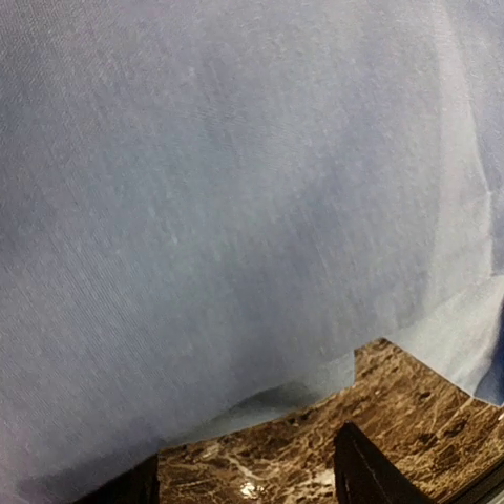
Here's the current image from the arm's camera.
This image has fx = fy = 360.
Prompt: Tell me the distance from the camera to the cloth at (179,202). [centimetres]
Response: 7.2 centimetres

Prompt: what sideways move puts the gripper in line with the cloth at (179,202)? [centimetres]
Response: 1.5 centimetres left

Prompt: camera view, up or down, to get the fingers pointed at the cloth at (179,202)
Response: Up

